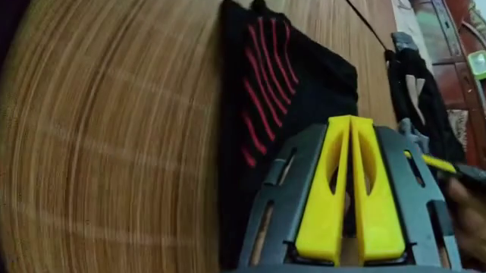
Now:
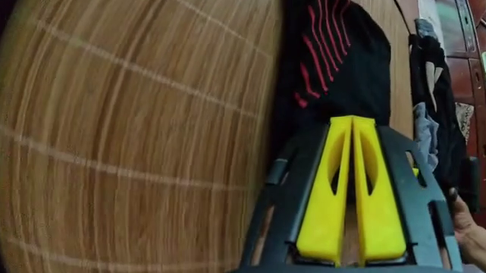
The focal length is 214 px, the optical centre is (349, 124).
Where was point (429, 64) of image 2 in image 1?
[409, 77]
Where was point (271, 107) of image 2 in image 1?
[214, 159]
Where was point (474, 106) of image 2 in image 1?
[467, 110]
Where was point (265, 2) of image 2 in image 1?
[200, 55]
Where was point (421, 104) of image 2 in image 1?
[406, 120]
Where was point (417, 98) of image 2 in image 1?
[400, 115]
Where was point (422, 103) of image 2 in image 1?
[407, 119]
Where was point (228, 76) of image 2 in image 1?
[165, 137]
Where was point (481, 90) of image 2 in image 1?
[473, 93]
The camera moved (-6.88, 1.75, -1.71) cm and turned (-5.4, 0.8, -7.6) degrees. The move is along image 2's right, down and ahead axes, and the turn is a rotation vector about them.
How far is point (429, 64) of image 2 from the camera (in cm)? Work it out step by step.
In image 1: (409, 77)
Lens distortion: too large to triangulate
Depth ≈ 79.4 cm
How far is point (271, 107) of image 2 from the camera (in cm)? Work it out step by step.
In image 1: (214, 159)
Lens distortion: too large to triangulate
Depth ≈ 22.0 cm
